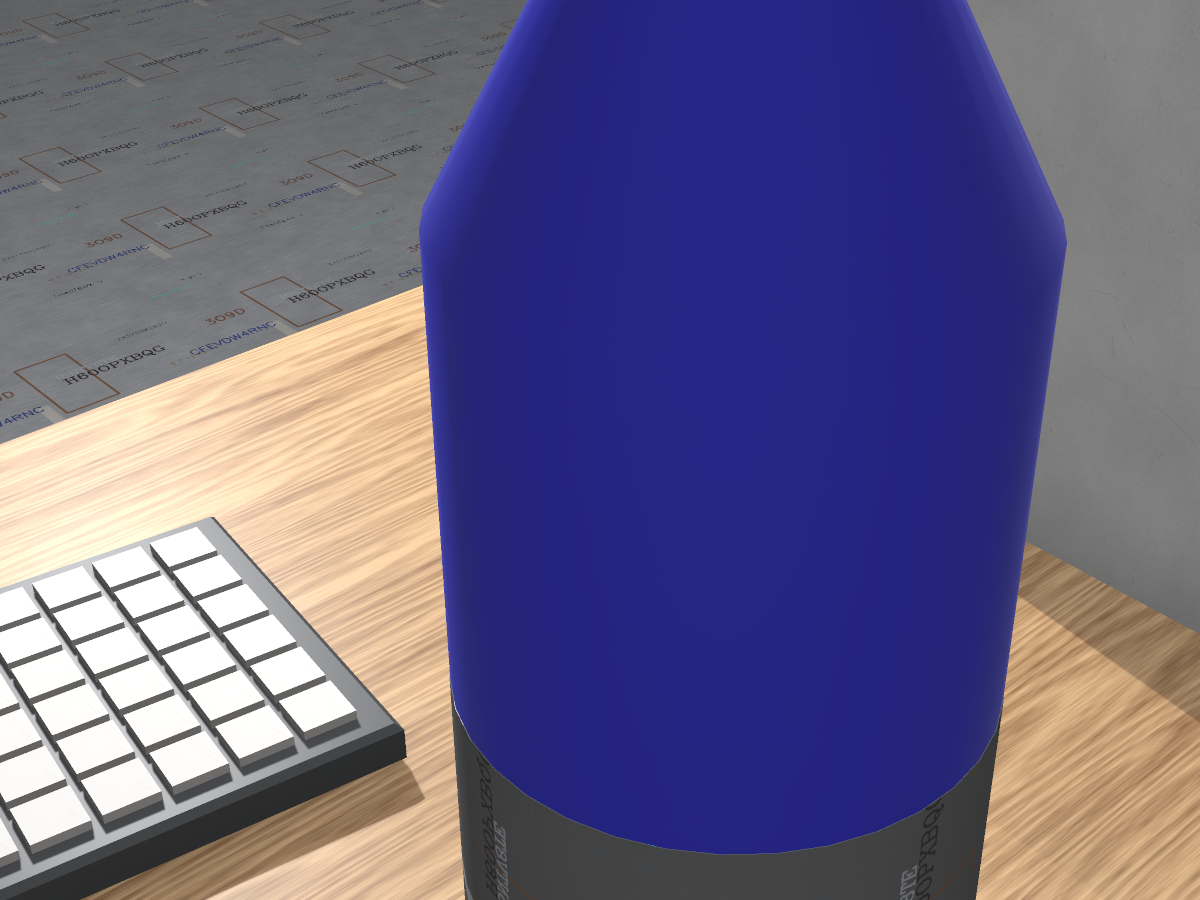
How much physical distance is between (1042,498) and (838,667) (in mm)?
359

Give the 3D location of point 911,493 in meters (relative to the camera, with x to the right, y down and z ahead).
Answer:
(0.039, 0.005, 0.219)

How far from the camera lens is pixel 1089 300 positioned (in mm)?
528

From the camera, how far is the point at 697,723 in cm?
23.3

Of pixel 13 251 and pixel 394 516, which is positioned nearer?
pixel 394 516

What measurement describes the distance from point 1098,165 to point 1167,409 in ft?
0.246

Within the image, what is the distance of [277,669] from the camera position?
1.646 feet

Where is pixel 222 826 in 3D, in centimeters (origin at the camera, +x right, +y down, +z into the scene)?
(-10.0, 9.9, 46.3)

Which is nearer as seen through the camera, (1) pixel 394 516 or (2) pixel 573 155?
(2) pixel 573 155

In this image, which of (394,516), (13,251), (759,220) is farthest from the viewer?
(13,251)

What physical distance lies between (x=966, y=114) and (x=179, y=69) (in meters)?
3.565

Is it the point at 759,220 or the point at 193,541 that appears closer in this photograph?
the point at 759,220

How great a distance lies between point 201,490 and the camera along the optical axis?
0.615m

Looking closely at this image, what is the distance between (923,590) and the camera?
22.9cm

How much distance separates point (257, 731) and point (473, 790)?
22.1 cm

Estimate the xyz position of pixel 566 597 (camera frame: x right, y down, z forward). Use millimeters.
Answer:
(-4, 19, 230)

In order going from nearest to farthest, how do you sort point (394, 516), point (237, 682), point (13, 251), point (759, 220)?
point (759, 220)
point (237, 682)
point (394, 516)
point (13, 251)

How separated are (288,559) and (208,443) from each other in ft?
0.278

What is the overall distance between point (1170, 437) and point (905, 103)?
0.344m

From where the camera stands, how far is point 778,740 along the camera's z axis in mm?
234

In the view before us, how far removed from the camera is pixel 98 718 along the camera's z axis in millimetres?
484

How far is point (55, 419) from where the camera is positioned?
7.794 ft

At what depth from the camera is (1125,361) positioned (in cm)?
52.5
